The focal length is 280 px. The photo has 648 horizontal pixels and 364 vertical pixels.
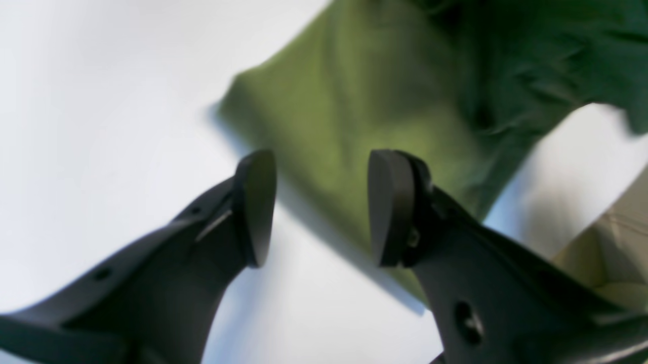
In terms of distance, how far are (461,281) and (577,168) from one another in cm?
27.8

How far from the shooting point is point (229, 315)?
145mm

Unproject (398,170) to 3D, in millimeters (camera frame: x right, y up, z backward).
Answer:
(22, 5, -88)

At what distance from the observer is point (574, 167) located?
25.6cm

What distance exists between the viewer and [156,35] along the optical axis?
0.144 m

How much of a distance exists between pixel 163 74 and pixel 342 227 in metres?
0.131

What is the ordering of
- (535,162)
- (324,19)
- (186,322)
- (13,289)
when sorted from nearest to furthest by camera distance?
(186,322) → (13,289) → (324,19) → (535,162)

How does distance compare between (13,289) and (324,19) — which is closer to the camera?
(13,289)

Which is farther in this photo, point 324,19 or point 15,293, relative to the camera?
point 324,19

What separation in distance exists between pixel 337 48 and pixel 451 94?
96mm

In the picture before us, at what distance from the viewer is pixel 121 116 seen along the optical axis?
0.136 metres

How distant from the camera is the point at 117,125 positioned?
0.135 meters

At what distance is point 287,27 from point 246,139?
7.6 centimetres

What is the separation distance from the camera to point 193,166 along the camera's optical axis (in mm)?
146

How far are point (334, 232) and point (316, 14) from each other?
14.0 cm

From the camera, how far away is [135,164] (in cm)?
13.6

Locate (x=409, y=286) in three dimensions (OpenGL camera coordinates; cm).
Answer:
(5.4, -6.8, -18.5)

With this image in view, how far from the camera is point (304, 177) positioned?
0.166m

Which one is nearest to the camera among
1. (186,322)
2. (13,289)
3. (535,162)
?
(186,322)

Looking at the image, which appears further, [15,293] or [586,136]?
[586,136]

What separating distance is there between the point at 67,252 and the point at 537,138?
12.94 inches

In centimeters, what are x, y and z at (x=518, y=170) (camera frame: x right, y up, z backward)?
(15.9, 1.3, -22.9)

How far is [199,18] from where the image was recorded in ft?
0.499
